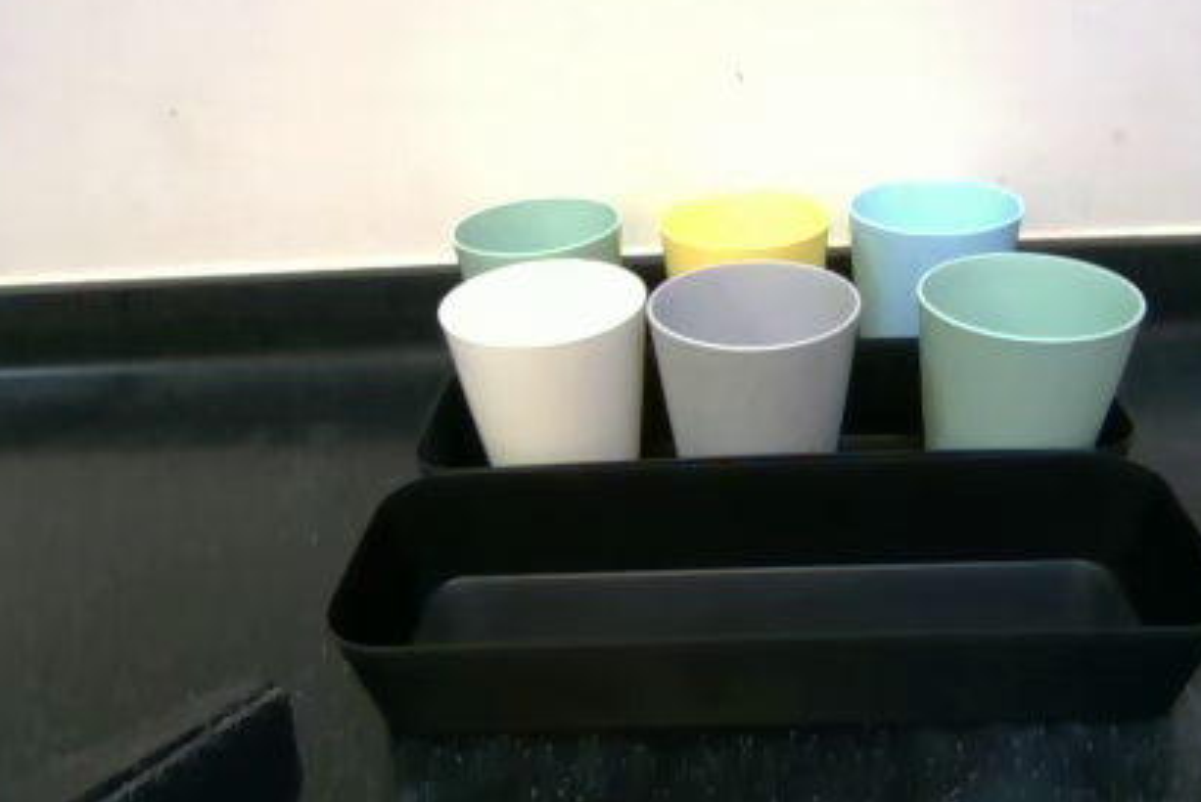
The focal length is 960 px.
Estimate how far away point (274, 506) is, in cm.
39.8
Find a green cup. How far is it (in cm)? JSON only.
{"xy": [985, 298], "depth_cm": 36.0}
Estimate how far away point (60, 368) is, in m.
0.515
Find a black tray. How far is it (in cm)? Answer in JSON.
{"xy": [970, 586], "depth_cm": 32.9}
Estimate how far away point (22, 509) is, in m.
0.406
